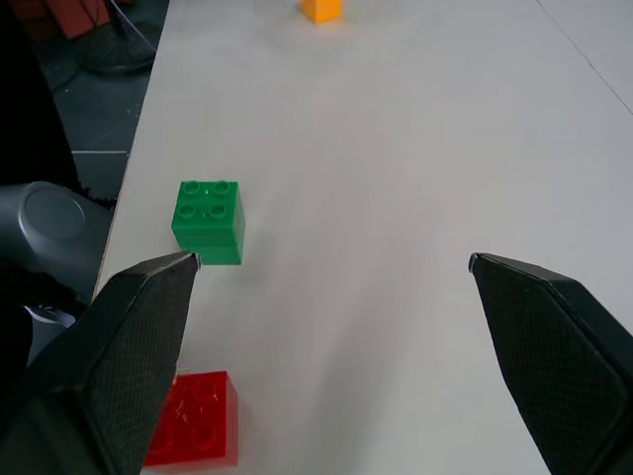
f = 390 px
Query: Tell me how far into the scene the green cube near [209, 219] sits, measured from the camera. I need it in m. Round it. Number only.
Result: 0.19
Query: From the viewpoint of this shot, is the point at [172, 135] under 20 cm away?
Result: no
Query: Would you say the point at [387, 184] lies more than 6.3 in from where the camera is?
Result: yes
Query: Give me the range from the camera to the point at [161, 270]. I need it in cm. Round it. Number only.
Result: 8
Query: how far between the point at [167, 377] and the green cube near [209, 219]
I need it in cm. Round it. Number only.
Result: 12
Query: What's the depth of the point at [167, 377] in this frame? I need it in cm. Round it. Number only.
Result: 8
